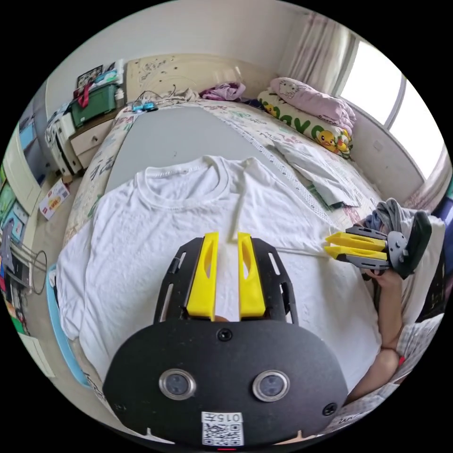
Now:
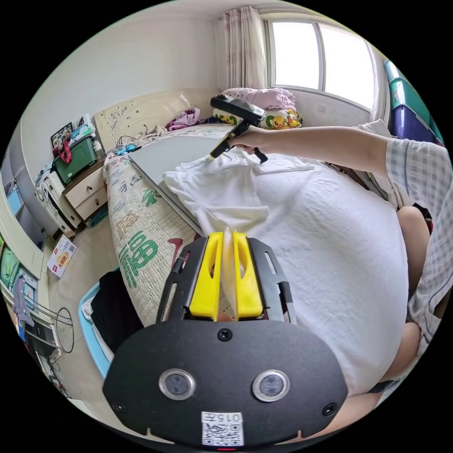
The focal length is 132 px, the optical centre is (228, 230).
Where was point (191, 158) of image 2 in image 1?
[172, 158]
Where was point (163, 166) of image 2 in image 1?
[135, 159]
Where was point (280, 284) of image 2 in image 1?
on the gripper
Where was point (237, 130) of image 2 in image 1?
moved
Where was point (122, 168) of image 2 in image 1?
[118, 134]
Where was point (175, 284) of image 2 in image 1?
on the gripper
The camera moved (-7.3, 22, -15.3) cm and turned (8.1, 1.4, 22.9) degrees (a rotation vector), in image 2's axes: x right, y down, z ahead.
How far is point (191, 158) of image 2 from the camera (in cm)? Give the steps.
In image 1: (172, 158)
Lens distortion: too large to triangulate
Estimated depth: about 49.3 cm
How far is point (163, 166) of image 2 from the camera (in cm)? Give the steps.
In image 1: (135, 159)
Lens distortion: too large to triangulate
Estimated depth: about 46.8 cm
